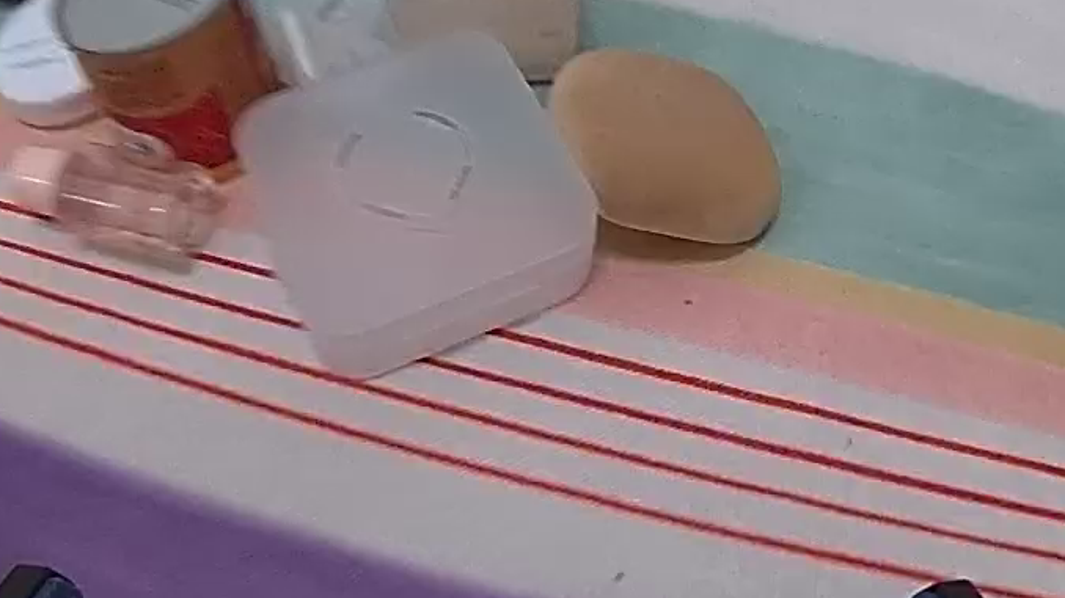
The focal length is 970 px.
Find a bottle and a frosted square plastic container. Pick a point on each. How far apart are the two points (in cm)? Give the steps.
Bottle: pixel (117, 189), depth ≈ 26.6 cm
Frosted square plastic container: pixel (421, 203), depth ≈ 24.4 cm
Difference in the image plane ≈ 9.1 cm
Depth difference = 26.6 - 24.4 = 2.2 cm
Distance = √(difference in the image plane² + depth difference²) = √(9.1² + 2.2²) = 9.4 cm
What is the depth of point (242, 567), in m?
0.227
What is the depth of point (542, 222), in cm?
24.0
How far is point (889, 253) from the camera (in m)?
0.260
